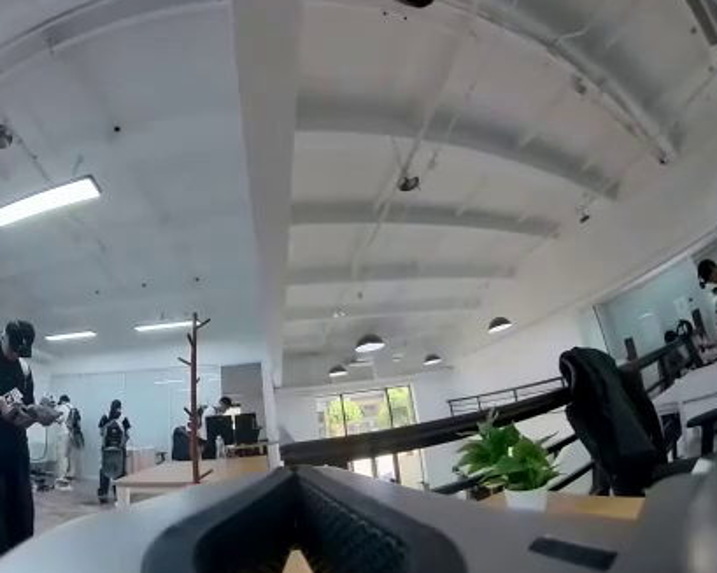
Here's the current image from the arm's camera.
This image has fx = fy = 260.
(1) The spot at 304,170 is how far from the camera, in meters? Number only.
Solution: 3.155
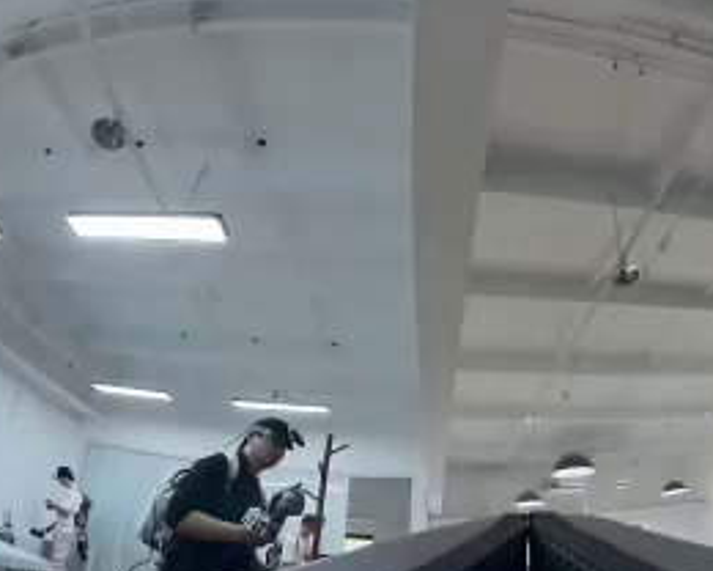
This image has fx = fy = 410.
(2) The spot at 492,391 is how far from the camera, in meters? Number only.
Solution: 5.692
